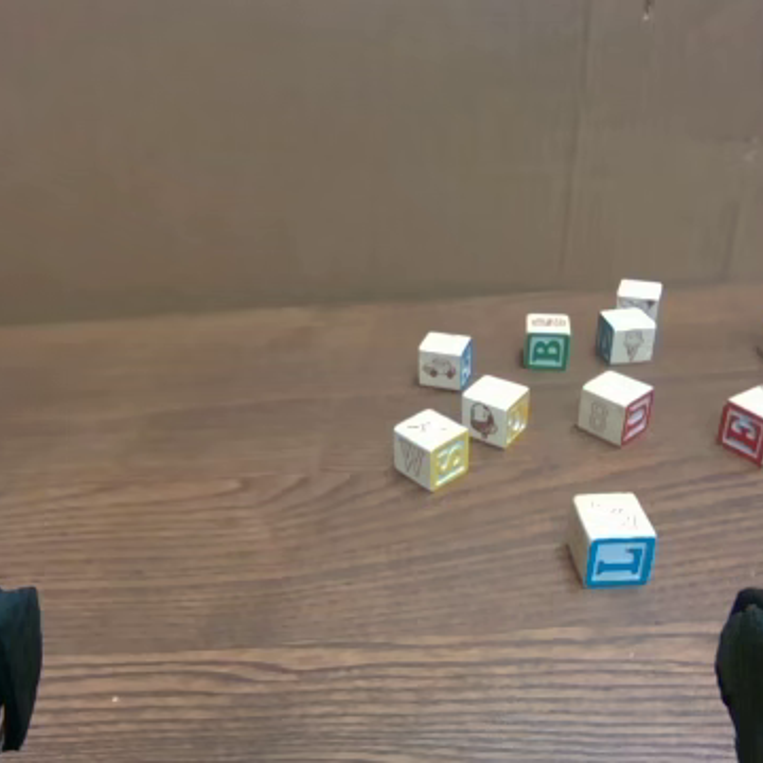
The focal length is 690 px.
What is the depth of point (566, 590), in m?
0.32
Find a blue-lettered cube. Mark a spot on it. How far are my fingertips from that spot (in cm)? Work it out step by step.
Where the fingertips would meet: at (345, 627), depth ≈ 9.5 cm
Blue-lettered cube: at (611, 541), depth ≈ 30.4 cm
Ahead = object depth - fingertip depth = 30.4 - 9.5 = 20.9 cm
Right of the fingertips ≈ 11.5 cm
Down from the fingertips ≈ 3.6 cm
Distance = √(ahead² + right² + down²) = √(20.9² + 11.5² + 3.6²) = 24.1 cm
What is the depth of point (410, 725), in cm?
26.4
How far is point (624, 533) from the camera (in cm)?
30.5
